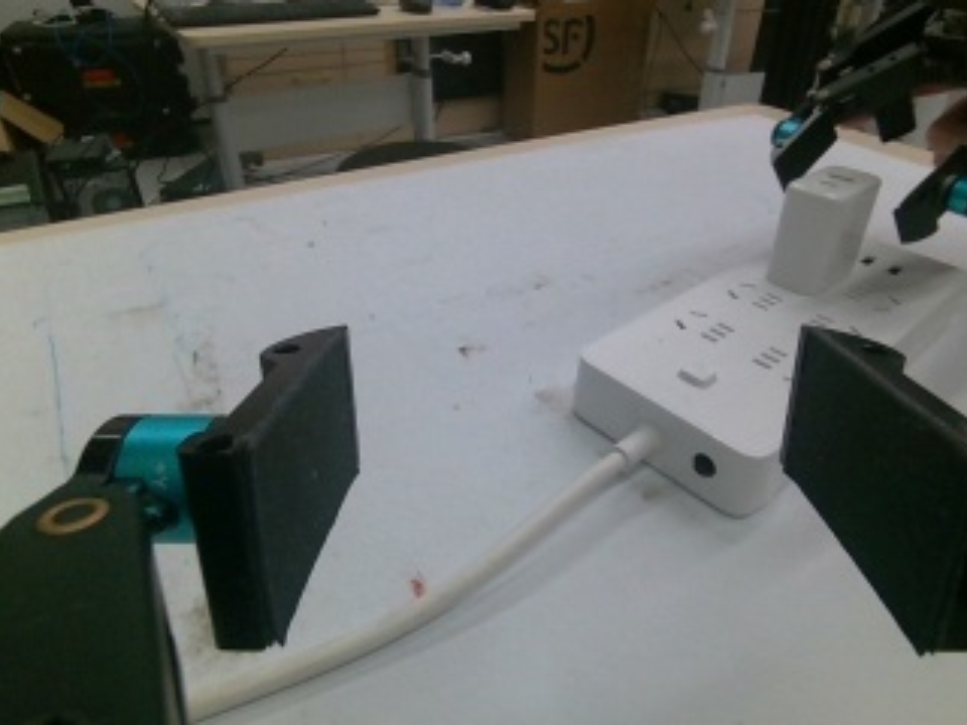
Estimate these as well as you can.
Sanity check: how long is the white charger really?
2.4 inches
Identify whichever of the power strip and the cardboard box at (578, 52) lies farther from the camera.
The cardboard box
Work out how far the white charger is from the camera's viewpoint.
11.4 inches
